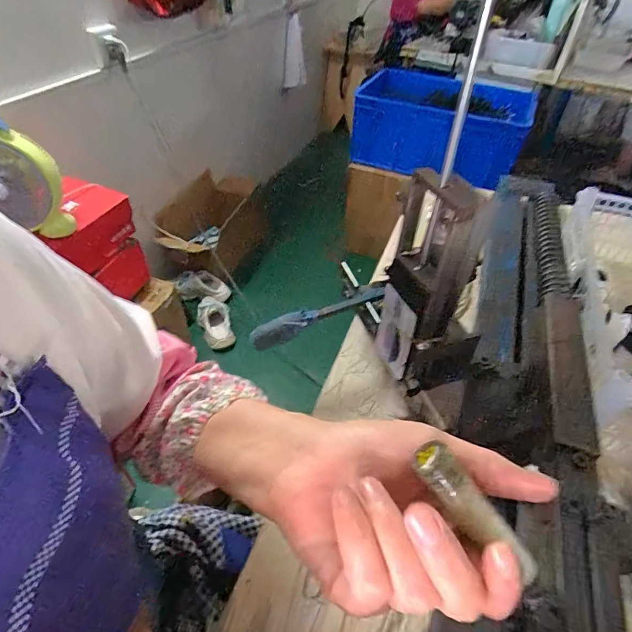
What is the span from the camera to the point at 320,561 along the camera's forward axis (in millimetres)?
186

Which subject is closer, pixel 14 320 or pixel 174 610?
pixel 14 320

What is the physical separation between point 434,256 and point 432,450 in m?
0.196

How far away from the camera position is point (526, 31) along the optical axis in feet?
4.204

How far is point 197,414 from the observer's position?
0.287m

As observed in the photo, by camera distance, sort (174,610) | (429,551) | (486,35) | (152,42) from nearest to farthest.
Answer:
(429,551)
(174,610)
(152,42)
(486,35)

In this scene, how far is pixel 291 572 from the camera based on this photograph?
357mm

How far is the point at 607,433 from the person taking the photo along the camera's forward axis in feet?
1.349

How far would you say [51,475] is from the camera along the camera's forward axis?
191mm

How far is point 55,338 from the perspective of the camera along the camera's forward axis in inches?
8.75

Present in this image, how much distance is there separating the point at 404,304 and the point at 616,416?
239mm

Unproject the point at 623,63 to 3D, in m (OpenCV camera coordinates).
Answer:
(0.994, -0.816, 1.306)

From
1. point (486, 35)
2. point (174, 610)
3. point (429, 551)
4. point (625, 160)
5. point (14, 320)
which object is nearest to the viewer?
point (429, 551)

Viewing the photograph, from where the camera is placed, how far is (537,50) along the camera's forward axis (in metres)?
1.288

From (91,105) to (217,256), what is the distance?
1.931 feet

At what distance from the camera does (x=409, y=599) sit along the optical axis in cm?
16.2

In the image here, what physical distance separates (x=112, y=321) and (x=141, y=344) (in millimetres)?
29

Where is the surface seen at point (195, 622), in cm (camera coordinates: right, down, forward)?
(-10.4, 26.5, 35.1)

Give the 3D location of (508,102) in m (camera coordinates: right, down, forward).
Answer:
(0.680, -0.754, 1.430)

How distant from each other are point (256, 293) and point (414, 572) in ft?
4.402

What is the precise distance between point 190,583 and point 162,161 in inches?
51.37
